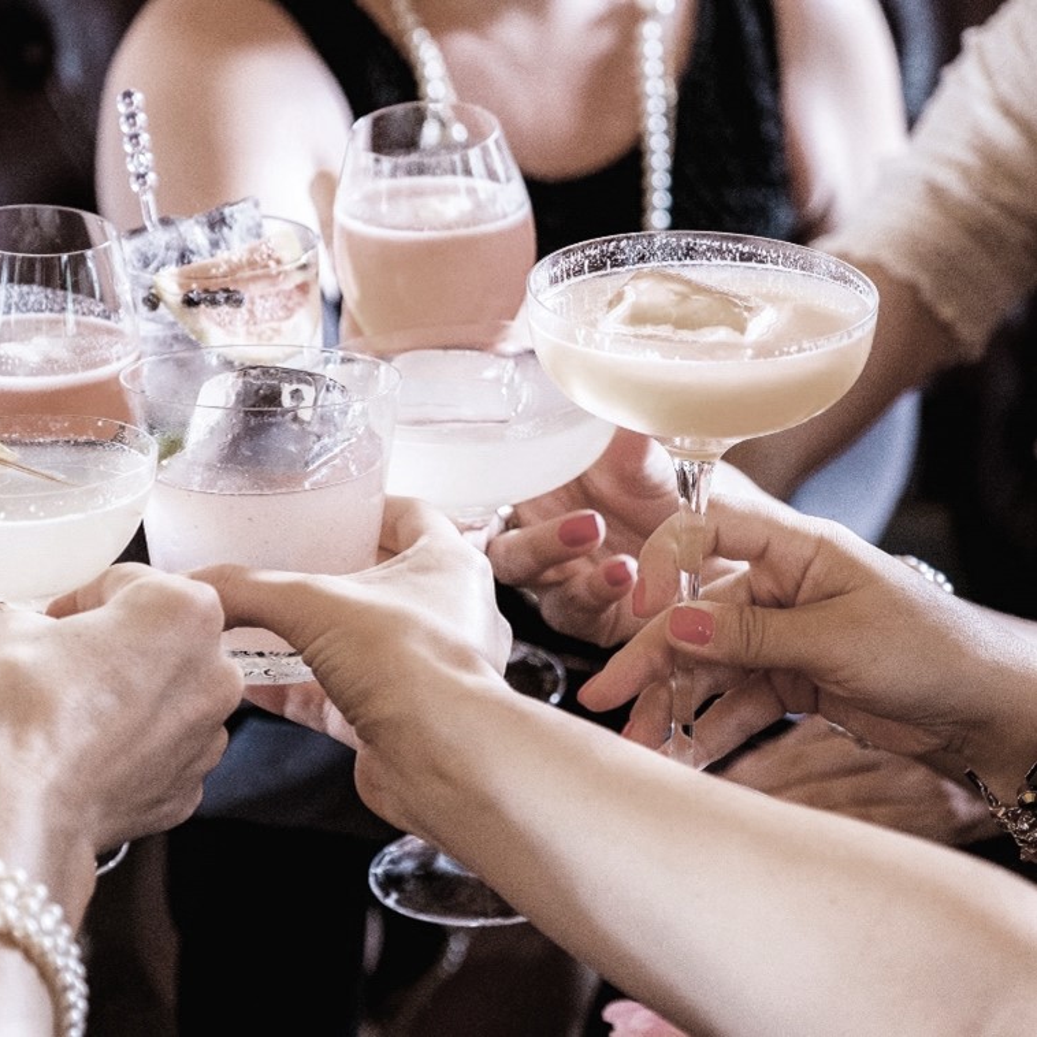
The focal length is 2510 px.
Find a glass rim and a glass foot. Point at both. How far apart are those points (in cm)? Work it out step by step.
Glass rim: pixel (713, 240), depth ≈ 79.7 cm
Glass foot: pixel (99, 861), depth ≈ 76.2 cm
Offset in the image plane ≈ 27.2 cm
Depth offset = 79.7 - 76.2 = 3.5 cm
Total distance = sqrt(offset in the image plane^2 + depth offset^2) = sqrt(27.2^2 + 3.5^2) = 27.4 cm
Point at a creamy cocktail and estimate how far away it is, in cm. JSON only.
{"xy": [699, 357], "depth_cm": 71.1}
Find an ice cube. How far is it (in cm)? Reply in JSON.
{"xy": [268, 420], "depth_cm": 71.9}
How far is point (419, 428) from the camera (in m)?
0.806
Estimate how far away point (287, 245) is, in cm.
83.5
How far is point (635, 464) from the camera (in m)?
0.867
